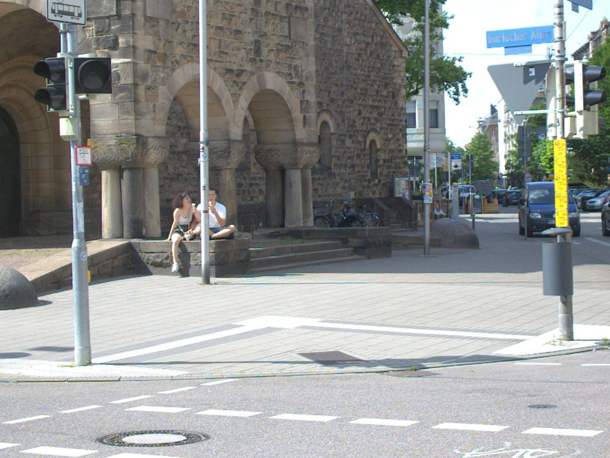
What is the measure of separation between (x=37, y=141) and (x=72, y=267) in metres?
9.85

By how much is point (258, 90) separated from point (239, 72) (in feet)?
2.59

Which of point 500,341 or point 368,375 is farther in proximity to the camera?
point 500,341

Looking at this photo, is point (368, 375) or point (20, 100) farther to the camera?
point (20, 100)

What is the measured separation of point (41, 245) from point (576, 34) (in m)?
14.0

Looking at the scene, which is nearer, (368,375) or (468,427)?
(468,427)

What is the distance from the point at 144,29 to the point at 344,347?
11262 millimetres

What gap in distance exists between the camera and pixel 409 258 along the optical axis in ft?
93.9

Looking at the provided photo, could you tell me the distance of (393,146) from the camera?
5277 cm

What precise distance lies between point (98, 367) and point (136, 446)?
4.90m

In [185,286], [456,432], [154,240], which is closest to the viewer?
[456,432]

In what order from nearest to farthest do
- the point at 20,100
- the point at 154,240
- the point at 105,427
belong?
the point at 105,427 → the point at 154,240 → the point at 20,100

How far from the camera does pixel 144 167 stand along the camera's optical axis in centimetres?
2544

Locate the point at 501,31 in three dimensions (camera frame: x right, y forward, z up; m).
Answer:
(2.31, 16.45, 2.30)

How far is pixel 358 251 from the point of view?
96.4 ft

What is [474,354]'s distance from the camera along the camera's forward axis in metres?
15.0

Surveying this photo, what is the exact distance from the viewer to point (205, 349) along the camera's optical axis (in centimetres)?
1533

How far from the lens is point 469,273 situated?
2489cm

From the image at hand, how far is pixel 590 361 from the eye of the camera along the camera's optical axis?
14.4 metres

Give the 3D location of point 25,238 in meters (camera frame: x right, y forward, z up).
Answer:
(-6.05, 30.28, -0.19)

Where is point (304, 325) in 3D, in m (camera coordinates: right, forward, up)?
(0.00, 17.41, -1.19)

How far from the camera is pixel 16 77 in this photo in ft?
99.1

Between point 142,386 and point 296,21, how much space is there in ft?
60.3
